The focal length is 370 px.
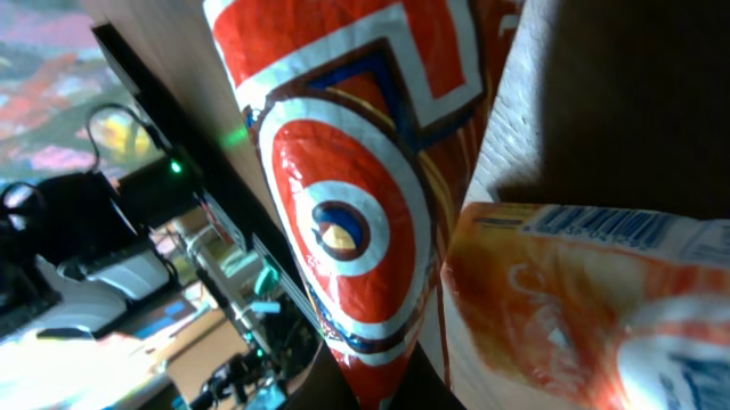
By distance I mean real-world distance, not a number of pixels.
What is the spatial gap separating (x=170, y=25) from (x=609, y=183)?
0.285m

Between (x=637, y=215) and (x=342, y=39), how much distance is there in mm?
72

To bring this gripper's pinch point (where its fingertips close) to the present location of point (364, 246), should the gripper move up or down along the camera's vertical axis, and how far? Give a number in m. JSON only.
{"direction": "up", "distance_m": 0.029}

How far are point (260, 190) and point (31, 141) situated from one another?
85.6cm

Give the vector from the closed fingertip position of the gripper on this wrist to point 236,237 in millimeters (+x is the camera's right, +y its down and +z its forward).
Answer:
(-126, 0, 280)

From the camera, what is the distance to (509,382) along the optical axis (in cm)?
17.4

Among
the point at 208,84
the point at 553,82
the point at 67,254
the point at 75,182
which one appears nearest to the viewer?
the point at 553,82

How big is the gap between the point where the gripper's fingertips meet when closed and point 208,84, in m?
0.240

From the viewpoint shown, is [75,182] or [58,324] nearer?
[75,182]

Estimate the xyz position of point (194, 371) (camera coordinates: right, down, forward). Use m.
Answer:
(-1.206, 1.220, 2.654)

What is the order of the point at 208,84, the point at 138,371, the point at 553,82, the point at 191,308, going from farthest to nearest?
the point at 138,371 > the point at 191,308 > the point at 208,84 > the point at 553,82

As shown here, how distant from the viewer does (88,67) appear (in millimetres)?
803

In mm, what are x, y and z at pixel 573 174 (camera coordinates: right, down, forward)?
(53, -7, 93)

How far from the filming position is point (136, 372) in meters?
2.612

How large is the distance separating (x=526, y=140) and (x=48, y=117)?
41.68 inches

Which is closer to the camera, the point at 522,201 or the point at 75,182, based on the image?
the point at 522,201

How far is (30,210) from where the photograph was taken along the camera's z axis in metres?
0.305

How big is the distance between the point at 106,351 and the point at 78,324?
2.325 m

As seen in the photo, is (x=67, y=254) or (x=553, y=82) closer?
(x=553, y=82)

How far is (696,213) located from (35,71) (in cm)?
102.1

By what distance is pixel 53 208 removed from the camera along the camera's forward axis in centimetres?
31.0

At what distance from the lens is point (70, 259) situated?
1.010ft

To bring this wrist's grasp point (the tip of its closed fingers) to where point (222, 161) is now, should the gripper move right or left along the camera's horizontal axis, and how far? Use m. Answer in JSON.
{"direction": "left", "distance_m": 0.136}

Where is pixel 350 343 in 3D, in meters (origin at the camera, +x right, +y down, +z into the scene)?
(-0.002, 0.022, 0.057)

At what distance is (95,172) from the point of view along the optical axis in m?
0.349

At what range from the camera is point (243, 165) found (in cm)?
31.7

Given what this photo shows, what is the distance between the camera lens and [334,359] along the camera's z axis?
0.066 meters
